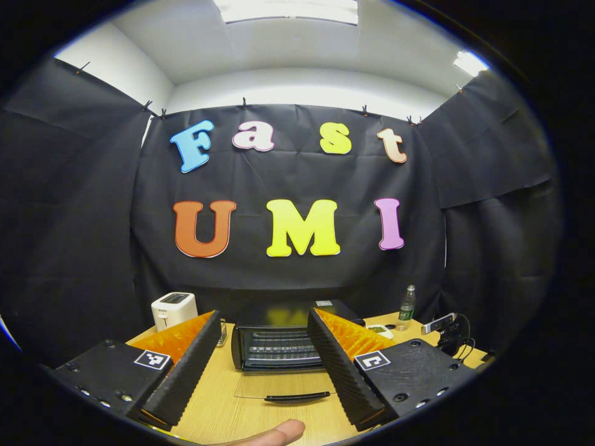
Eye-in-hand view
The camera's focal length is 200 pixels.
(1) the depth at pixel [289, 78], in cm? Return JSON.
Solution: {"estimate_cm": 111.5}
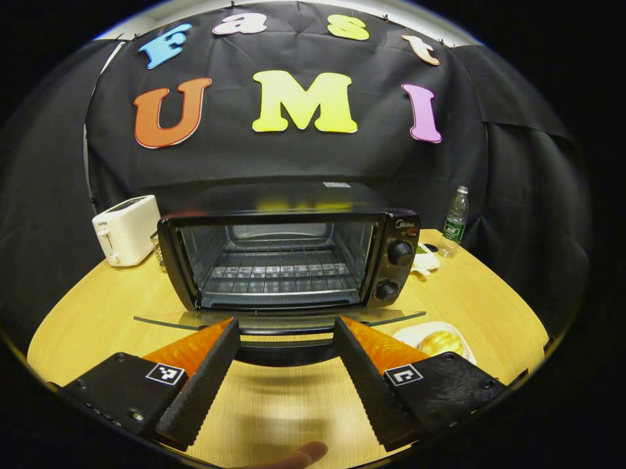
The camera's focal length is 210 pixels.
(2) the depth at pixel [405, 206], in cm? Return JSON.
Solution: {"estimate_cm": 69.3}
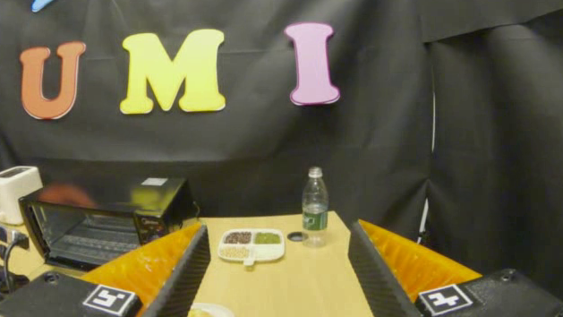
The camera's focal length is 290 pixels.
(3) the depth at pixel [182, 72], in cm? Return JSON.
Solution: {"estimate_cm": 87.1}
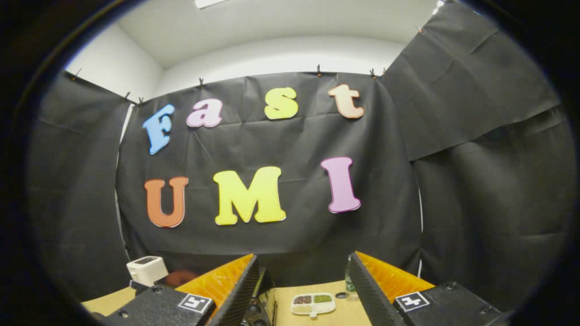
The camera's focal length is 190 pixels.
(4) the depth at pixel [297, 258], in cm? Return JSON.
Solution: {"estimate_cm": 80.1}
